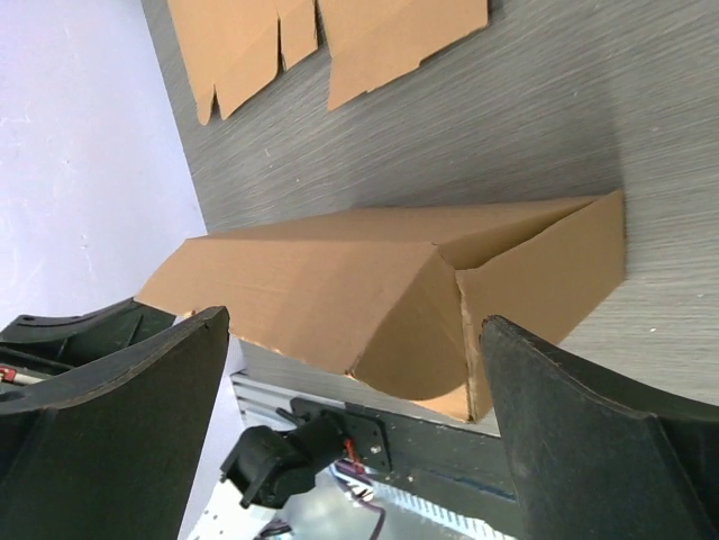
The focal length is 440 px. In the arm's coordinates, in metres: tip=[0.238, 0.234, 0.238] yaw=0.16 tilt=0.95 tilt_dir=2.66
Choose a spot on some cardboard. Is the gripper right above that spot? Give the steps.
Cardboard: at (375, 295)
Going straight down, the gripper lands at: (370, 315)
Error right in the picture: about -0.006 m
Error up in the picture: about 0.003 m
Picture right, in the arm's axes = (cos(yaw), sin(yaw)) = (cos(0.16), sin(0.16)) = (0.987, 0.159)
Picture up, in the arm's axes = (-sin(yaw), cos(yaw)) = (-0.159, 0.987)
Move = error right * picture right + error up * picture up = -0.006 * (0.987, 0.159) + 0.003 * (-0.159, 0.987) = (-0.006, 0.002) m
New position = tip + move = (0.238, 0.234) + (-0.006, 0.002) = (0.232, 0.236) m
Distance to move = sqrt((-0.006)^2 + 0.002^2) = 0.006 m
Lined up (within 0.02 m)? 0.006 < 0.02, so yes
